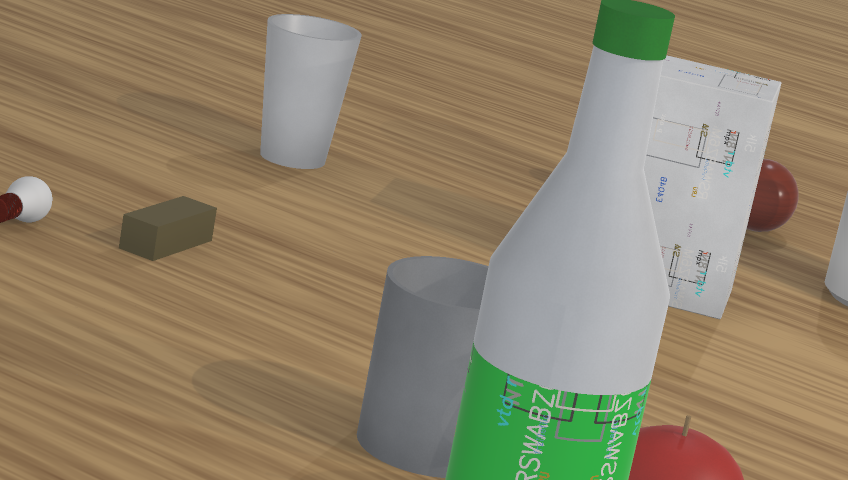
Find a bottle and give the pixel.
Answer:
(576,287)

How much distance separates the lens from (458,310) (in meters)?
1.09

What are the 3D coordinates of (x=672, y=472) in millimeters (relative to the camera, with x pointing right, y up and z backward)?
(119, -112, -1024)

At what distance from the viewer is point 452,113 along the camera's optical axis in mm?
1838

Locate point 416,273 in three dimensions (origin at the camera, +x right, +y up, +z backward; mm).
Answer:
(-4, -18, -1157)

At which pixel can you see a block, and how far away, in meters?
(167, 228), 1.357 meters

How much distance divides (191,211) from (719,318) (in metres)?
0.36

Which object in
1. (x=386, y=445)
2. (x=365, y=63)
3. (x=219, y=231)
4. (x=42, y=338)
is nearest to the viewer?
(x=386, y=445)

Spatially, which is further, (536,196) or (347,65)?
(347,65)

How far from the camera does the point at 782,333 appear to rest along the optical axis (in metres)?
1.44

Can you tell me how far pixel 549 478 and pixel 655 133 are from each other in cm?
58.8

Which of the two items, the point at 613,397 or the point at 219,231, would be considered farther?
the point at 219,231

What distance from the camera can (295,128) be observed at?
1.59 metres

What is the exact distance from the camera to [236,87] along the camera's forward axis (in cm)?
179.0

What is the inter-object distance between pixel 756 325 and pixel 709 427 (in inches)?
8.15

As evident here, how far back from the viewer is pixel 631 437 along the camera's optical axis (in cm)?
88.3

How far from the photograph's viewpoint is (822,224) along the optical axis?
1717 millimetres

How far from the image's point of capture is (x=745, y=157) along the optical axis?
141.3 cm

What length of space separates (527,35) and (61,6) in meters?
0.50
